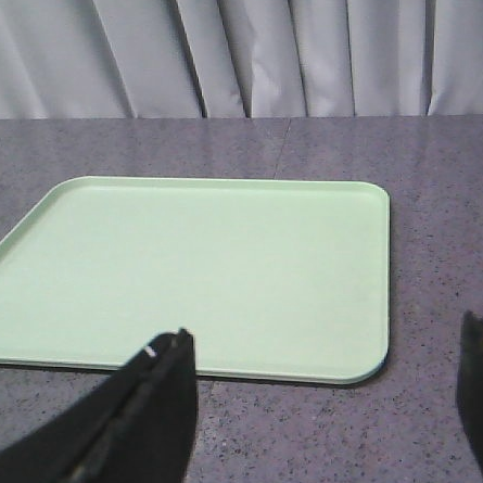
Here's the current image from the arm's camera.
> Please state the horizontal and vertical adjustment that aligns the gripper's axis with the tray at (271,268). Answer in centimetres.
Move the gripper 4.3 centimetres to the left and 14.1 centimetres down.
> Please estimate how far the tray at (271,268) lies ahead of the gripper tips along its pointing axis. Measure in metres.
0.342 metres from the fingertips.
